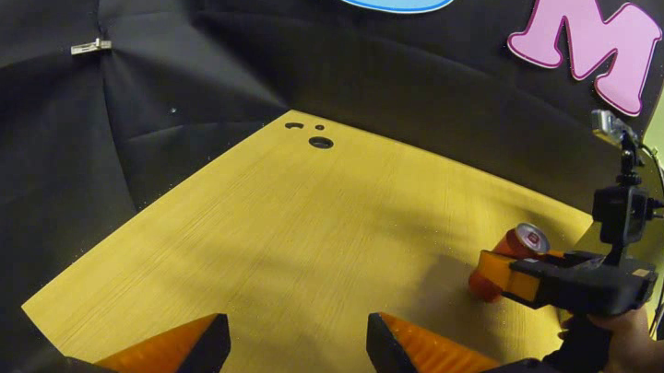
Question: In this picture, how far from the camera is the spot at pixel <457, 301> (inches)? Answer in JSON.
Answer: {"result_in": 13.7}

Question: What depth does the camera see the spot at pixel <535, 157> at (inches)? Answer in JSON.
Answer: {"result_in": 22.5}

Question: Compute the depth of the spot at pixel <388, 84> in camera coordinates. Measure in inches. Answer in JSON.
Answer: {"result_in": 22.9}

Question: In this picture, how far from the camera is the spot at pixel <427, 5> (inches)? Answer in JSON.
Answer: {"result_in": 16.8}

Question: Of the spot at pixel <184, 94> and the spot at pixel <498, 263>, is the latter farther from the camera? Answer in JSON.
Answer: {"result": false}

